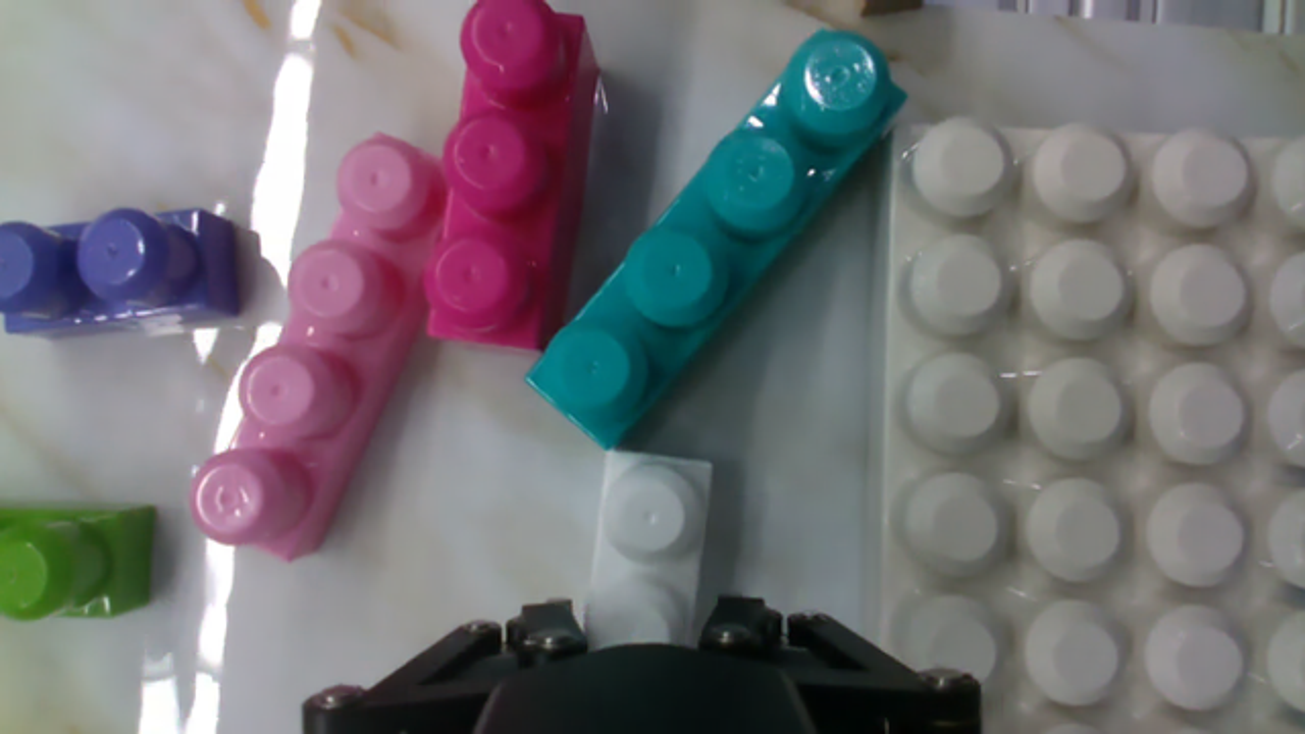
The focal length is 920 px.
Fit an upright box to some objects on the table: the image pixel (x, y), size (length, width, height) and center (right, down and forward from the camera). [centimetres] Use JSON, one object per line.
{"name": "blue toy brick", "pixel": [837, 96], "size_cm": [12.1, 3.0, 5.9], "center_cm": [1.8, -3.3, 25.9]}

